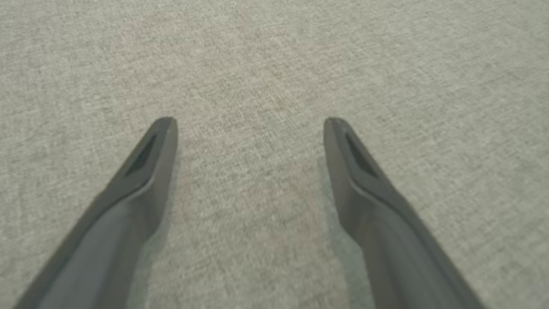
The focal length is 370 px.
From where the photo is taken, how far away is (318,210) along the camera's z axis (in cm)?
10.4

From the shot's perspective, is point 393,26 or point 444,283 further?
point 393,26

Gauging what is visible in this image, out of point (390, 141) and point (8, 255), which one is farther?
point (390, 141)

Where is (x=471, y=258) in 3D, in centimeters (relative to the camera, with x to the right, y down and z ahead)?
(5.1, 2.6, 10.2)

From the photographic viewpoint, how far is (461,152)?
0.408 feet

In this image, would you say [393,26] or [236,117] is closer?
[236,117]

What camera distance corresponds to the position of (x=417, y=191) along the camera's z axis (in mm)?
112

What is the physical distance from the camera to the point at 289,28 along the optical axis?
0.159 m

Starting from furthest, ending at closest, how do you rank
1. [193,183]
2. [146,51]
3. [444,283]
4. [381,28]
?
[381,28] > [146,51] > [193,183] > [444,283]

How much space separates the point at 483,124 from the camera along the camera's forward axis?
134 mm

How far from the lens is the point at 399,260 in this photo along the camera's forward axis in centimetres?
7.2

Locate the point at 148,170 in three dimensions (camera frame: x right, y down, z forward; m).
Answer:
(-0.028, 0.004, 0.082)

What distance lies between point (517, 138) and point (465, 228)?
0.048 metres

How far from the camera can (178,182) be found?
0.103 meters

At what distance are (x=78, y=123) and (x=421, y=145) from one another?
0.111 meters

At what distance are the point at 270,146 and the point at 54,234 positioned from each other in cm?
6.4

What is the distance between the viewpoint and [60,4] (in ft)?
0.509

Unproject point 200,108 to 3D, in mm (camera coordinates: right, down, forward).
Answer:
(-24, -16, 121)

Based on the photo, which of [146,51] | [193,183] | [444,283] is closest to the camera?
[444,283]

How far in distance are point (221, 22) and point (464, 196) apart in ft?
0.376

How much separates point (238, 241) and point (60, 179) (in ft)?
0.172

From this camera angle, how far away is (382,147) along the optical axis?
0.397 feet

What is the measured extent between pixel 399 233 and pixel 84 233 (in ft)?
0.198
